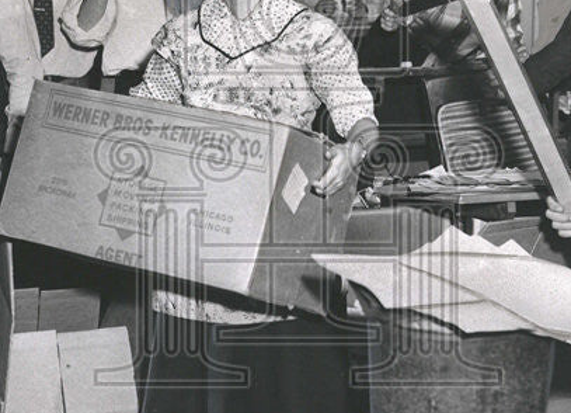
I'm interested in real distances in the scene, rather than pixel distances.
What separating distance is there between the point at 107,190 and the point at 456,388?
97cm

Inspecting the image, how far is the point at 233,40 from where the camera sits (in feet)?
10.2

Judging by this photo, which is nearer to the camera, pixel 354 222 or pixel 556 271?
pixel 556 271

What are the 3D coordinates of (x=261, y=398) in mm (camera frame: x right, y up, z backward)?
(-57, -456, -3147)

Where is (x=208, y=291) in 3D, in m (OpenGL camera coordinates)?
(-0.18, -0.20, -3.05)

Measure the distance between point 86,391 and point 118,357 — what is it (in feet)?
0.52

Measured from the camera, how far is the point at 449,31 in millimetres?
5182

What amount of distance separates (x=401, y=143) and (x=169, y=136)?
90.8 inches

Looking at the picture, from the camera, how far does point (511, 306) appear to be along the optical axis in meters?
2.45

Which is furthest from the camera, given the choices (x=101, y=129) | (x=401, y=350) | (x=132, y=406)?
(x=132, y=406)

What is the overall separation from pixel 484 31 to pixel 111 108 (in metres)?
0.87

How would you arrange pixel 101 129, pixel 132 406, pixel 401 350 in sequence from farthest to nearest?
pixel 132 406 → pixel 101 129 → pixel 401 350

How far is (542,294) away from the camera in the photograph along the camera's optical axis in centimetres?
255

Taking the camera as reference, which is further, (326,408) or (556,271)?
(326,408)

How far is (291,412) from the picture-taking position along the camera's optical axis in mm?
3160

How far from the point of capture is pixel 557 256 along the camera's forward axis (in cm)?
377

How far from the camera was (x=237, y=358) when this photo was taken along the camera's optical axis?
311 cm

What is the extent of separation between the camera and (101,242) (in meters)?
3.00

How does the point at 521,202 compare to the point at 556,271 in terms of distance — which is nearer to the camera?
the point at 556,271

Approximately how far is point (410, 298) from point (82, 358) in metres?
1.45

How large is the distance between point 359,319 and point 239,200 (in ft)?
1.42

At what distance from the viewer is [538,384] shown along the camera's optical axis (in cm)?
254

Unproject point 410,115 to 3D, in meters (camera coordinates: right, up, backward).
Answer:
(0.50, 0.36, -5.23)
